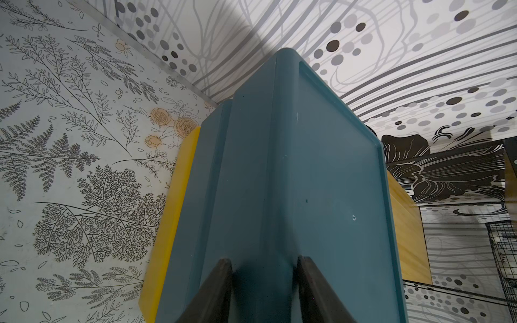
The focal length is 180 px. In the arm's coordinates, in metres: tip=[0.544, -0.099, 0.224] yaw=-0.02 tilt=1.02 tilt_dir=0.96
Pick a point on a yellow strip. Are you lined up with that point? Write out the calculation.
Yellow strip: pixel (151, 276)
Going straight down, the gripper lands at: (261, 265)
Offset right in the image: about -0.007 m
Offset up in the image: about -0.032 m
Image right, in the arm's axes = (cos(yaw), sin(yaw)) = (cos(-0.02), sin(-0.02)) = (1.000, -0.020)
Image up, in the arm's axes = (-sin(yaw), cos(yaw)) = (0.020, 1.000)
Move = offset right * image right + offset up * image up = -0.007 * (1.000, -0.020) + (-0.032) * (0.020, 1.000) = (-0.008, -0.032) m
Goal = tip + move = (0.544, -0.099) + (-0.008, -0.032) = (0.536, -0.131) m
Distance to move = sqrt((-0.008)^2 + (-0.032)^2) = 0.033 m
Lined up (within 0.02 m)? 0.033 >= 0.02, so no
